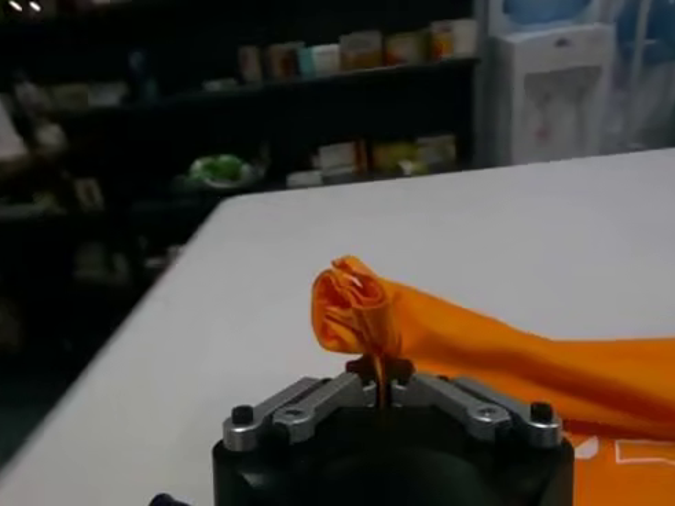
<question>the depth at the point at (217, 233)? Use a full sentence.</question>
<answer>The point at (217, 233) lies at roughly 58.4 centimetres from the camera.</answer>
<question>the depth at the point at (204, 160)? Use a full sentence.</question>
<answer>The point at (204, 160) lies at roughly 172.2 centimetres from the camera.</answer>
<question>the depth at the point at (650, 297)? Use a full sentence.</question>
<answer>The point at (650, 297) lies at roughly 35.1 centimetres from the camera.</answer>
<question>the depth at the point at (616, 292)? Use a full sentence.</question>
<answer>The point at (616, 292) lies at roughly 36.4 centimetres from the camera.</answer>
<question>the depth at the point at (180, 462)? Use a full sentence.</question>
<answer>The point at (180, 462) lies at roughly 28.1 centimetres from the camera.</answer>
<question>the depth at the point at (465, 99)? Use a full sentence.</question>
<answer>The point at (465, 99) lies at roughly 172.8 centimetres from the camera.</answer>
